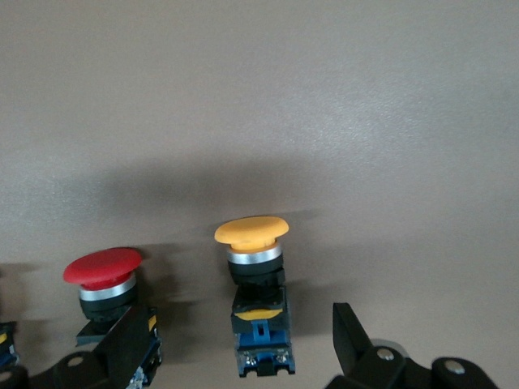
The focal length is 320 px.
1. I'd like the distance from the camera to the button at (253,292).
A: 1.4 inches B: 6.4 inches C: 3.0 inches
B: 6.4 inches
2. aim check on the button at (253,292), tolerance 1 inch
A: Yes B: No
A: Yes
